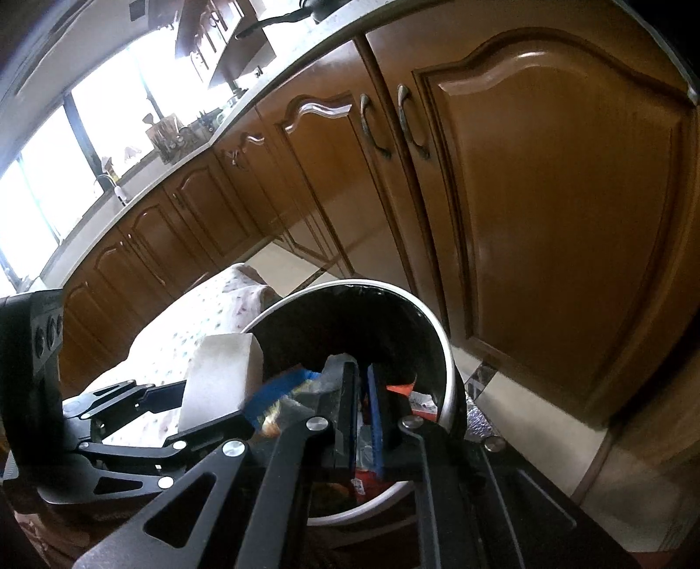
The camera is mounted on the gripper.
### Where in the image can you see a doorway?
doorway not found

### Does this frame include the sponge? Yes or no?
yes

